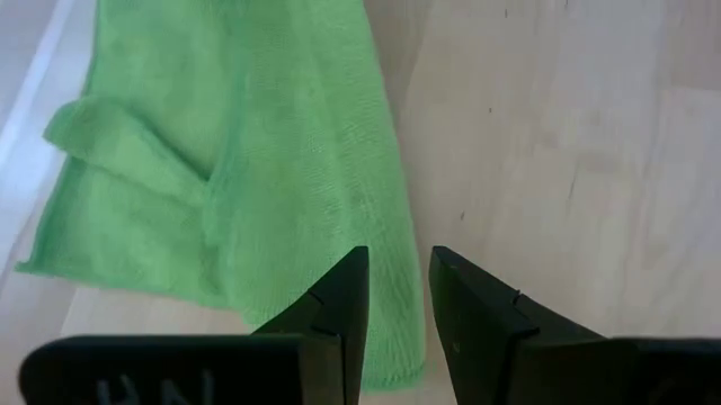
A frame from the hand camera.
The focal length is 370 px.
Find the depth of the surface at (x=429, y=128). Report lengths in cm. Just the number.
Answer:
16.2
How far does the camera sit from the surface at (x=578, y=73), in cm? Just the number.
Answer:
15.3
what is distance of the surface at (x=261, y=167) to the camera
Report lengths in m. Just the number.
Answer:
0.171
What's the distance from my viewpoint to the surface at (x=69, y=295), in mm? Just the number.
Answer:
186
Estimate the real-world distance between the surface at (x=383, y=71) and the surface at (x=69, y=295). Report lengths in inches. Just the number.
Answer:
7.7
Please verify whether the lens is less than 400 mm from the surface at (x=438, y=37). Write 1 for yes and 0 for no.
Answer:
1
